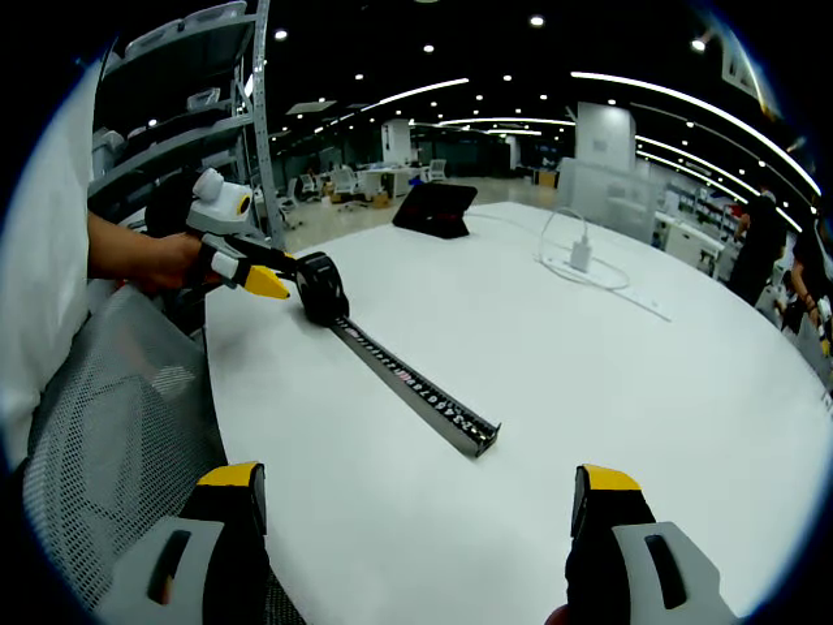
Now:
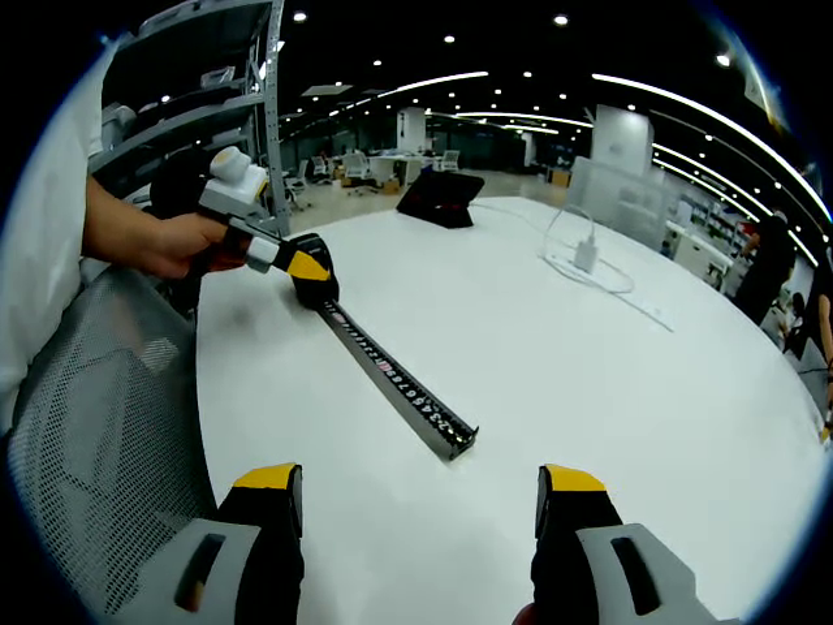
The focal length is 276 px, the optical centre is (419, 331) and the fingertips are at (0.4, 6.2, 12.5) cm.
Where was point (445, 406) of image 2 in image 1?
[467, 408]
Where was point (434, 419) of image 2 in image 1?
[457, 421]
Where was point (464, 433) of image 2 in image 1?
[487, 431]
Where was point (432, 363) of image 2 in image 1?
[446, 366]
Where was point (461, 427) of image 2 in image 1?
[484, 426]
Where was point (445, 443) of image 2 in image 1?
[471, 442]
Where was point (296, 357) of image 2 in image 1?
[312, 371]
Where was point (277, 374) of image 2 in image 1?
[294, 388]
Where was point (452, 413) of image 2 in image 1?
[474, 414]
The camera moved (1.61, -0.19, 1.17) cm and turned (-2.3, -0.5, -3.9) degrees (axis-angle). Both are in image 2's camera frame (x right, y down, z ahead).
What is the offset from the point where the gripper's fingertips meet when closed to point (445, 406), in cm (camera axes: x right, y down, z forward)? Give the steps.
In image 1: (467, 408)
Lens distortion: small
With the camera's turn undone = (467, 408) rotated by (2.3, 0.5, 3.9) degrees = (464, 399)
Shift in x = 464 - 445 = 19 px
Pixels from centre = 464 - 419 = 45 px
Depth = (focal length × move right - pixels from centre × move ahead) / shift = (276 × 1.61 - 45 × 1.17) / 19 = (444.36 - 52.65) / 19 = 391.71 / 19 = 20.6 cm
Right of the camera ≈ 2.0 cm
Down from the camera ≈ 5.8 cm
From the fingertips = (right, down, depth) - fingertips = (2.0, 5.8, 20.6) - (0.4, 6.2, 12.5) = (1.6, -0.4, 8.1) cm
Between the fingers? no
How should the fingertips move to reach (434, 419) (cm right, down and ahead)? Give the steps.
In image 1: (457, 421)
Lens distortion: too large to triangulate
Estimated depth ≈ 19.6 cm
Right of the camera ≈ 1.1 cm
Down from the camera ≈ 6.5 cm
From the fingertips = (right, down, depth) - fingertips = (1.1, 6.5, 19.6) - (0.4, 6.2, 12.5) = (0.7, 0.3, 7.1) cm
Between the fingers? no
